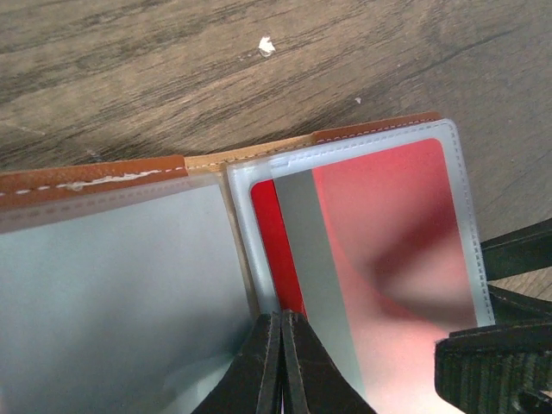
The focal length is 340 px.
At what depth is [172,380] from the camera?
0.240 ft

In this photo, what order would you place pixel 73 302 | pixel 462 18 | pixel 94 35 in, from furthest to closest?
pixel 462 18 → pixel 94 35 → pixel 73 302

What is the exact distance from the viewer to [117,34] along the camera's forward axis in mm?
84

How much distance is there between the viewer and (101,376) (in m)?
0.06

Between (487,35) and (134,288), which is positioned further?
(487,35)

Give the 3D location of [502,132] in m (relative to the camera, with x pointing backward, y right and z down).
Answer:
(-0.143, 0.096, -0.033)

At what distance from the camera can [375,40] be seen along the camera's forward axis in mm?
116

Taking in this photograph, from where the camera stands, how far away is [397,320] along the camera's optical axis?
0.10 meters

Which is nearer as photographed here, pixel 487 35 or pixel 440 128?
pixel 440 128

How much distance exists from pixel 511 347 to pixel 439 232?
0.04 meters

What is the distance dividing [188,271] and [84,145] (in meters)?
0.04

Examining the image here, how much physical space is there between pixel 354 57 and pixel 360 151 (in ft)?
0.13

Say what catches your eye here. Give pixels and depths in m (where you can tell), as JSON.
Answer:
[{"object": "red card", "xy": [388, 234], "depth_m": 0.095}, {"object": "clear sleeve", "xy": [113, 285]}]

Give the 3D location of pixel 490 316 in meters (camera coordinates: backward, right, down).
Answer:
(-0.100, 0.063, 0.032)

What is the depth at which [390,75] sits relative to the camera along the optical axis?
0.390 ft

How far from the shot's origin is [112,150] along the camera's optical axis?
8.4cm

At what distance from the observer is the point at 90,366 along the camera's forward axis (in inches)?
2.40

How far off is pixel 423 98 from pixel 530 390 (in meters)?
0.10
